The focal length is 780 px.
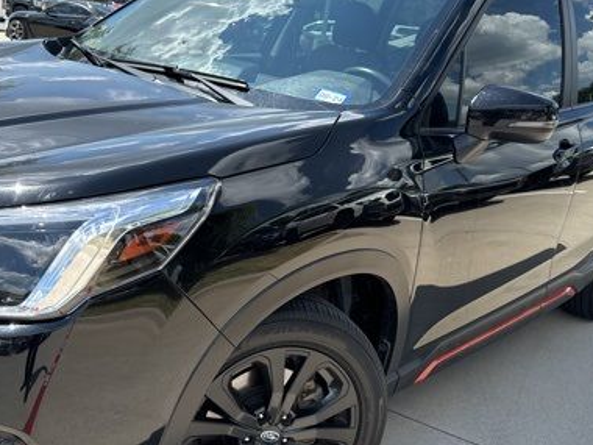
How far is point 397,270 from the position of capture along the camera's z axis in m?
2.48

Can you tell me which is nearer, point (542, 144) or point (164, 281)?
point (164, 281)

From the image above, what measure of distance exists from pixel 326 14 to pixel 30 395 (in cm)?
190

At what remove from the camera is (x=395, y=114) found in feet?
8.02

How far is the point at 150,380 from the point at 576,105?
252cm

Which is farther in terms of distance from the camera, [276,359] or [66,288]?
[276,359]

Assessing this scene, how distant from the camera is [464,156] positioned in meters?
2.66

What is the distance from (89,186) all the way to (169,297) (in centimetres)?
31

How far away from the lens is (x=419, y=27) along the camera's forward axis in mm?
2775

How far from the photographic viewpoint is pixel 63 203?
1.70 metres

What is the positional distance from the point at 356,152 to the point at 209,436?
90 centimetres

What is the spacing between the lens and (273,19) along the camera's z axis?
119 inches

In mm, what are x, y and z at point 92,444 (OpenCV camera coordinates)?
(-464, 506, 1757)

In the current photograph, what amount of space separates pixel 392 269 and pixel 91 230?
1.08 metres

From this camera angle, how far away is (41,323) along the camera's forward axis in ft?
5.27

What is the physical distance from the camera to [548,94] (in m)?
3.37

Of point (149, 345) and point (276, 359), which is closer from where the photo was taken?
point (149, 345)

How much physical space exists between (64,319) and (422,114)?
4.56ft

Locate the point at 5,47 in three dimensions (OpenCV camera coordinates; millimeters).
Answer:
(-1203, -723, 3159)

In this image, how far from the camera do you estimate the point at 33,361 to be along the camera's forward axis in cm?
160

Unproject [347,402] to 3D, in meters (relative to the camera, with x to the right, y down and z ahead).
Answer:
(0.15, 0.55, 2.43)

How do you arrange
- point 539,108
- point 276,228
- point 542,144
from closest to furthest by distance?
point 276,228, point 539,108, point 542,144

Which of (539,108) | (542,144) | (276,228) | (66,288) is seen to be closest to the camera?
(66,288)
